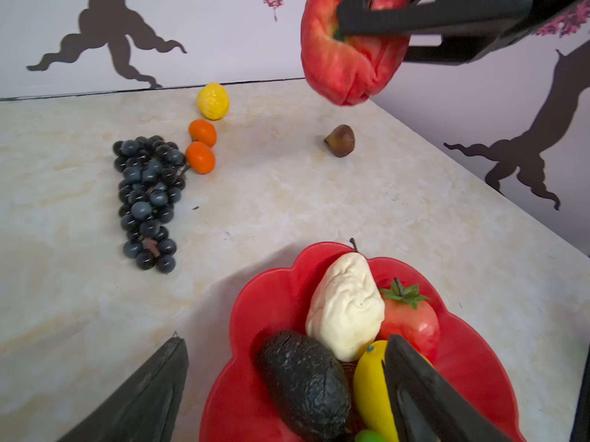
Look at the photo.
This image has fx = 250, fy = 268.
which farther the spot at <127, 333> vs the spot at <542, 121>:
The spot at <542, 121>.
the red apple at <342, 65> camera range:
142 mm.
range the red apple at <342, 65> to the spot at <542, 121>:
602 mm.
